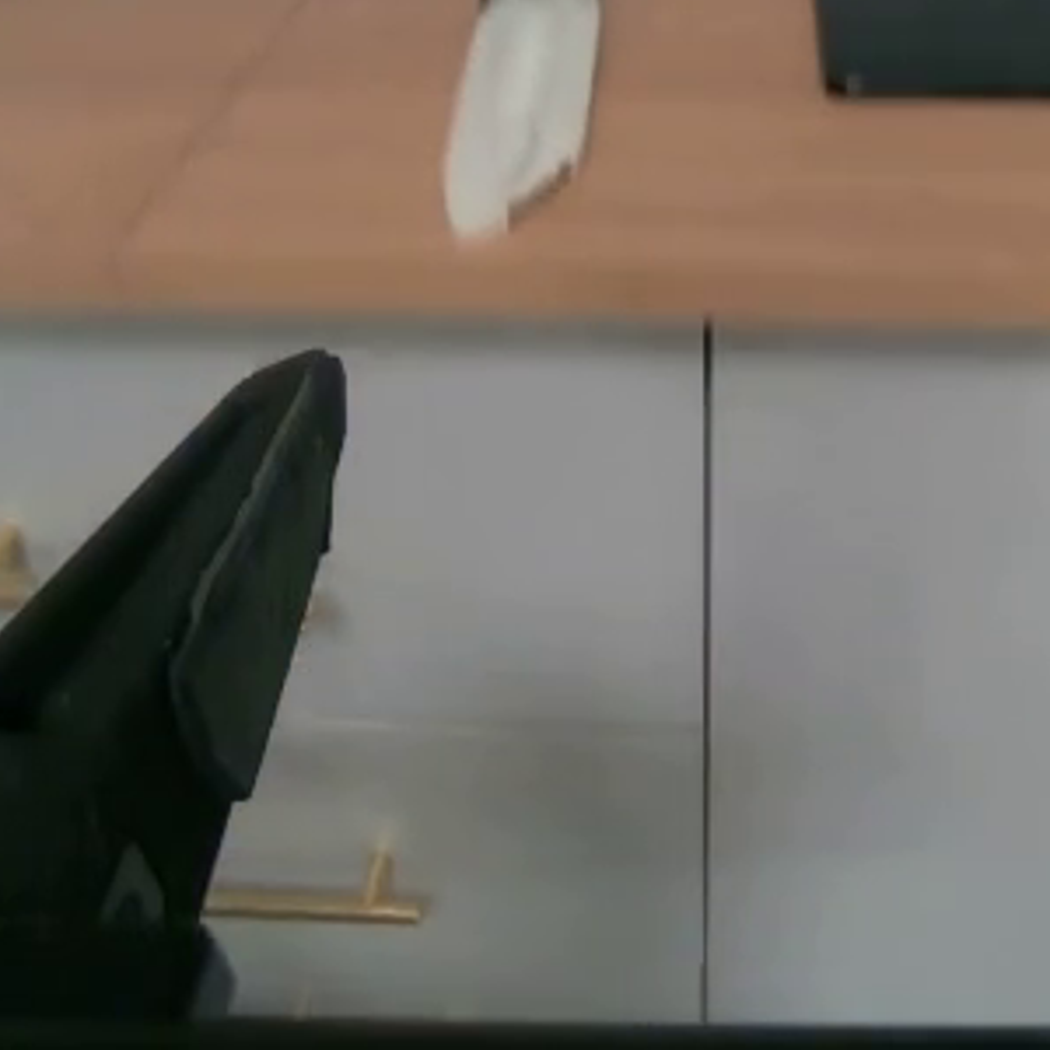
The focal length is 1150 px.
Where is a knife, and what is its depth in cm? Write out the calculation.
Location: (530, 71)
Opposite edges: (473, 40), (593, 65)
Size in the image = √((593 − 473)² + (65 − 40)²) = 123 px
Physical size ≈ 3.8 cm
Distance from the camera = focal length × physical size / size in the image = 1150 × 3.8 / 123 = 35.5 cm
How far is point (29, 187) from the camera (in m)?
0.307
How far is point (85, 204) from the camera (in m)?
0.302
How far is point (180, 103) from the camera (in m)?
0.336
